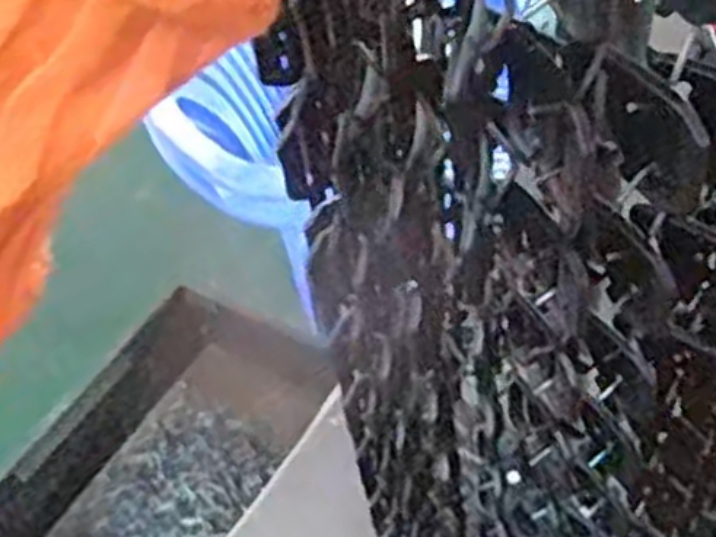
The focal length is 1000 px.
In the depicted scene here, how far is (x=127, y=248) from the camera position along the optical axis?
3.642 feet

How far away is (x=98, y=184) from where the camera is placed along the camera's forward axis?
1.094 metres

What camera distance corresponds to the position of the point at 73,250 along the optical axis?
3.538 ft

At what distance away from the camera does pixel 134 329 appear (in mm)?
1112

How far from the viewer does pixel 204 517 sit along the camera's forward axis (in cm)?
105.7

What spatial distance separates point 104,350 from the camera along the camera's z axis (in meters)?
1.099

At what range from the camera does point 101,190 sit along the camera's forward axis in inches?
43.02

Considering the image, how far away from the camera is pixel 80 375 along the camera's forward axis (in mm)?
1087

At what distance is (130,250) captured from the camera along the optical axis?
1110 mm
